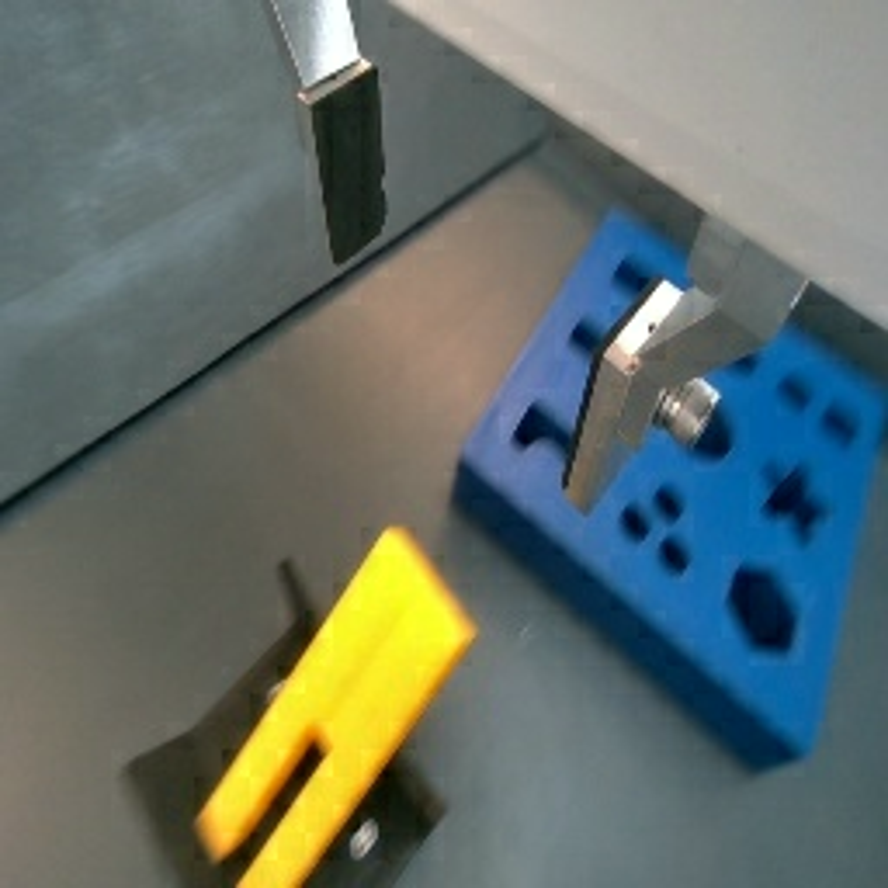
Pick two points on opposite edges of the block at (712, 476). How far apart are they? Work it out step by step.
True size: about 24.1 cm
Edges: (609, 632), (805, 338)
Size in pixels = sqrt((805 - 609)^2 + (632 - 338)^2) = 353 px
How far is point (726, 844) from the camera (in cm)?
31.0
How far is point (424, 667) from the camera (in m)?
0.234
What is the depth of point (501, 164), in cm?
53.4
